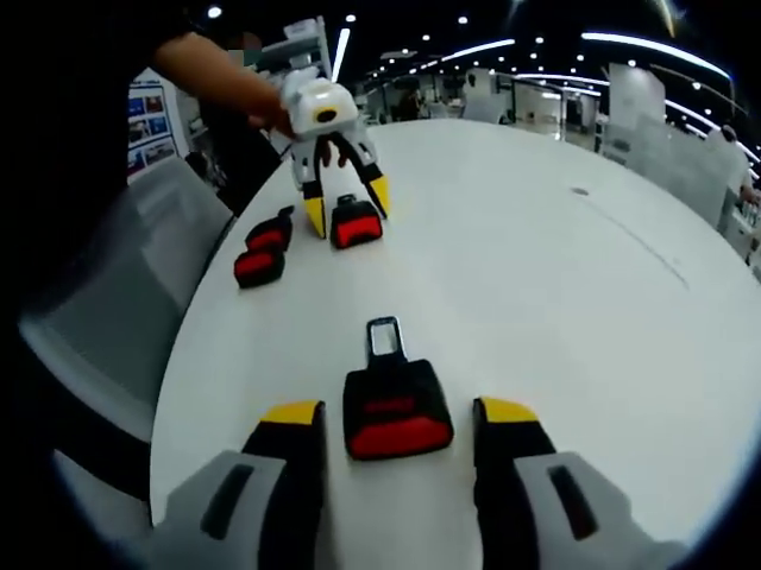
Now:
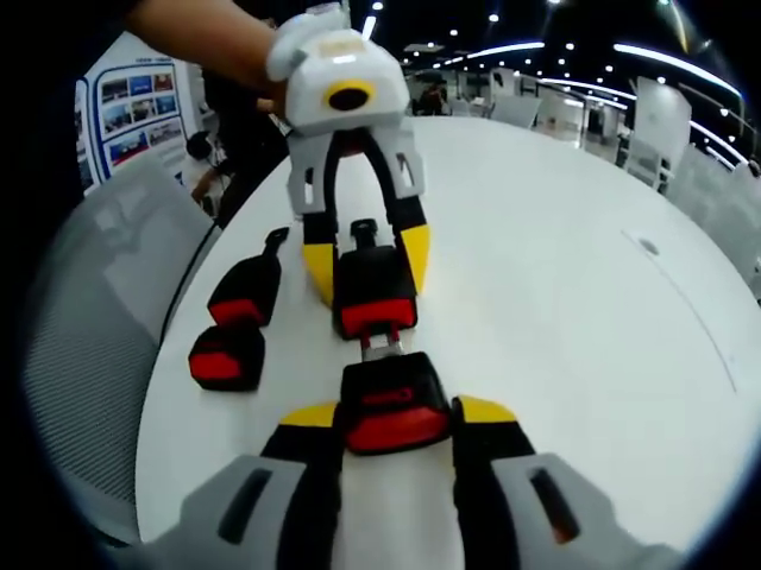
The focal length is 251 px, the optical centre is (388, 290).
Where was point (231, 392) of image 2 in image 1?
[261, 286]
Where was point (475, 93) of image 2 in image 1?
[452, 95]
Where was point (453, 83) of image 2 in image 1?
[430, 87]
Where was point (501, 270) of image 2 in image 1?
[440, 208]
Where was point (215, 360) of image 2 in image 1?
[255, 258]
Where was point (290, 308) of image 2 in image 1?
[301, 241]
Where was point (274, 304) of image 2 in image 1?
[289, 240]
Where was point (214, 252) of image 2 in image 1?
[235, 228]
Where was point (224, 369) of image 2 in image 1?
[261, 262]
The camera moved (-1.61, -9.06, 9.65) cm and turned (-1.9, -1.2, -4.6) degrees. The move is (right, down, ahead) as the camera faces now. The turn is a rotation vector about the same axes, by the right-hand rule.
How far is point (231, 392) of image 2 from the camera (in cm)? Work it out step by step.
In image 1: (261, 286)
Lens distortion: too large to triangulate
Depth ≈ 13.6 cm
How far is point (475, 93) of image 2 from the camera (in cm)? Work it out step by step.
In image 1: (452, 95)
Lens distortion: too large to triangulate
Depth ≈ 430.4 cm
